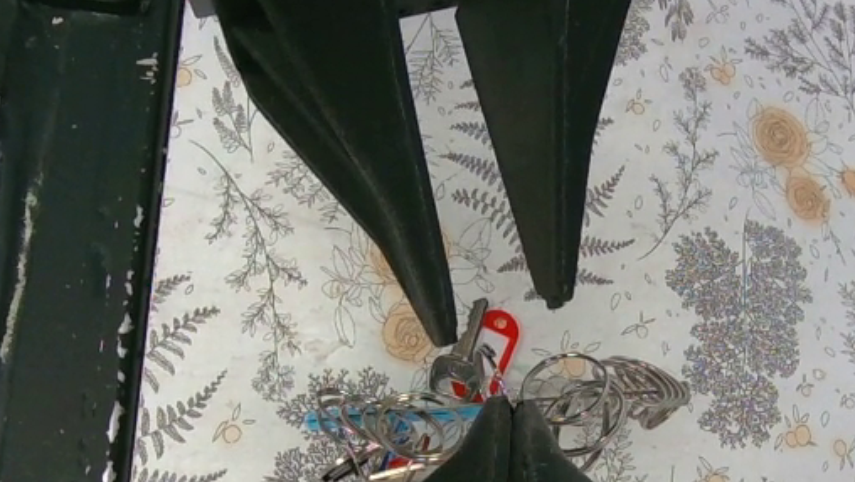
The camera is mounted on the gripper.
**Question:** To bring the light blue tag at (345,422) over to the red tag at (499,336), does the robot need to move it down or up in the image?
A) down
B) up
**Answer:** B) up

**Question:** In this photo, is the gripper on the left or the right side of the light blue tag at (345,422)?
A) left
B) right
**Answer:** B) right

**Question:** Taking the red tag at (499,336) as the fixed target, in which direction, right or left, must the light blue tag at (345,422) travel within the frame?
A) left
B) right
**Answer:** B) right

